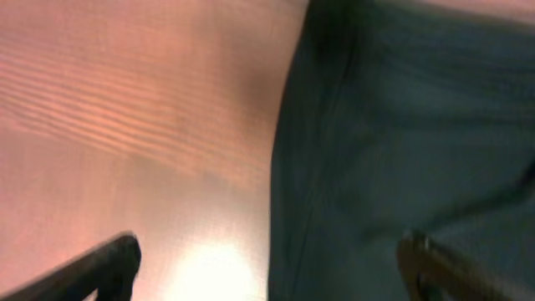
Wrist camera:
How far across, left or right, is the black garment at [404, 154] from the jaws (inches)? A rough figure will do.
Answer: right: 6
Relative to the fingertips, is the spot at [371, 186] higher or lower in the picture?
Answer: higher
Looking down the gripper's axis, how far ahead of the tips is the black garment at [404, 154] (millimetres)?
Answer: 192
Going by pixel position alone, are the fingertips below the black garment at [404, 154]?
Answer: yes
